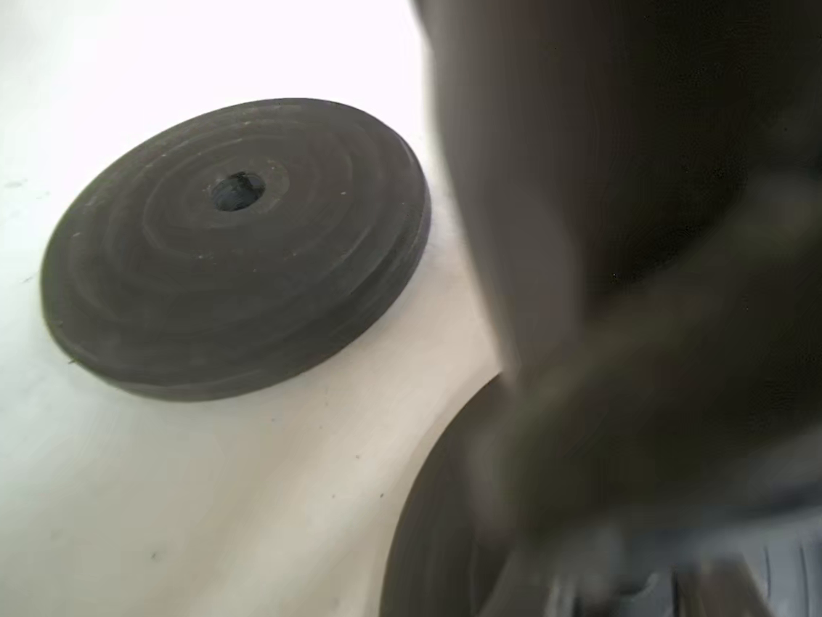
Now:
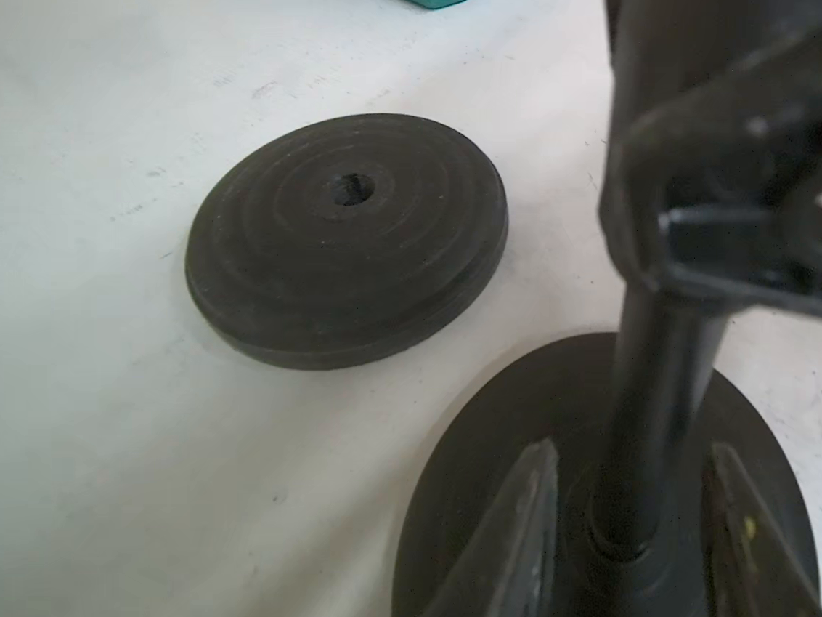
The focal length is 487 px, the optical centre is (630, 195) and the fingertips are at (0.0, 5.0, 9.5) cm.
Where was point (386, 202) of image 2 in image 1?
[278, 203]
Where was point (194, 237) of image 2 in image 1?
[49, 260]
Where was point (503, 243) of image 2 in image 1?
[423, 237]
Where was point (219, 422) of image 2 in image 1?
[88, 472]
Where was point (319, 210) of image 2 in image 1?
[197, 219]
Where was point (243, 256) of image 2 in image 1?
[105, 280]
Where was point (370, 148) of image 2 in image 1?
[261, 141]
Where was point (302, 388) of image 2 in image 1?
[188, 423]
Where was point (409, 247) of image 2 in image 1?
[305, 254]
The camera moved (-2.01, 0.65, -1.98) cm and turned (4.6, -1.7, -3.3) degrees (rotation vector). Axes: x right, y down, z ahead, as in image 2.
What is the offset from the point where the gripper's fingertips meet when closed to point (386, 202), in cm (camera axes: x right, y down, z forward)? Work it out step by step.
Same point in image 1: (278, 203)
Lens distortion: small
Without the rotation = (278, 203) rotated by (-4.6, 1.7, 3.3) degrees = (298, 222)
Parallax in x = 298 - 386 = -88 px
Pixels from centre = 298 - 630 = -332 px
Depth = (focal length * move right - pixels from centre * move ahead) / parallax = (487 * (-2.01) - (-332) * (-1.98)) / (-88) = (-978.87 - 657.36) / (-88) = -1636.23 / (-88) = 18.6 cm
Right of the camera = (x - centre x) * depth / focal length = (386 - 630) * 18.6 / 487 = -9.3 cm
Down from the camera = (y - centre y) * depth / focal length = (202 - 195) * 18.6 / 487 = 0.3 cm
From the fingertips = (right, down, depth) - fingertips = (-9.3, 0.3, 18.6) - (0.0, 5.0, 9.5) = (-9.3, -4.7, 9.1) cm
Would the fingertips close on that exact spot? no
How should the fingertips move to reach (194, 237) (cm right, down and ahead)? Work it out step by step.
Same point in image 1: (49, 260)
Lens distortion: small
Without the rotation = (49, 260) rotated by (-4.6, 1.7, 3.3) degrees = (73, 265)
Parallax in x = 73 - 194 = -121 px
Pixels from centre = 73 - 630 = -557 px
Depth = (focal length * move right - pixels from centre * move ahead) / parallax = (487 * (-2.01) - (-557) * (-1.98)) / (-121) = (-978.87 - 1102.86) / (-121) = -2081.73 / (-121) = 17.2 cm
Right of the camera = (x - centre x) * depth / focal length = (194 - 630) * 17.2 / 487 = -15.4 cm
Down from the camera = (y - centre y) * depth / focal length = (237 - 195) * 17.2 / 487 = 1.5 cm
From the fingertips = (right, down, depth) - fingertips = (-15.4, 1.5, 17.2) - (0.0, 5.0, 9.5) = (-15.4, -3.5, 7.7) cm
Would the fingertips close on that exact spot? no
